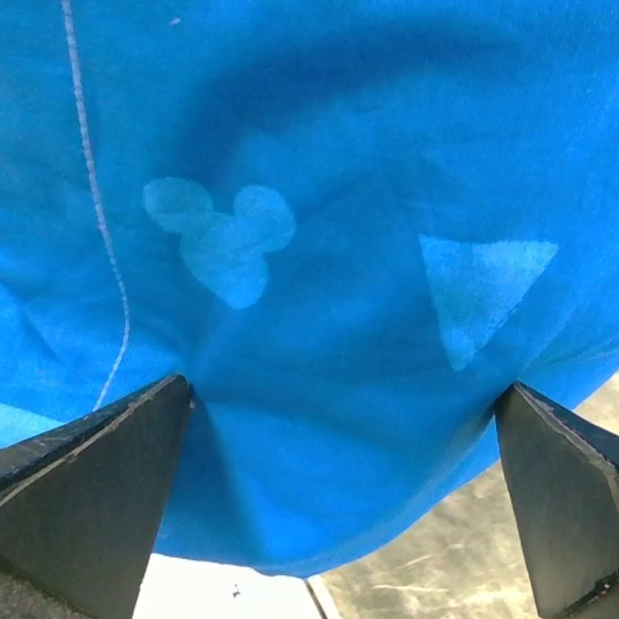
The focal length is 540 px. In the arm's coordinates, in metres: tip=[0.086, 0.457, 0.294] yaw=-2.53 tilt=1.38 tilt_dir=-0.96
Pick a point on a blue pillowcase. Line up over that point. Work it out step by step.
Blue pillowcase: at (319, 205)
Going straight down, the gripper lands at: (337, 390)
Gap right in the image ~ -0.001 m
Gap up in the image ~ 0.023 m
Image right, in the arm's axes = (cos(yaw), sin(yaw)) = (cos(-2.53), sin(-2.53)) = (-0.819, -0.574)
Image up, in the arm's axes = (-sin(yaw), cos(yaw)) = (0.574, -0.819)
Move = gap right * image right + gap up * image up = -0.001 * (-0.819, -0.574) + 0.023 * (0.574, -0.819) = (0.014, -0.018) m
Target = tip + move = (0.086, 0.457) + (0.014, -0.018) = (0.100, 0.439) m
Distance to move = sqrt(0.014**2 + (-0.018)**2) = 0.023 m
Already lined up (within 0.02 m)? 0.023 >= 0.02, so no
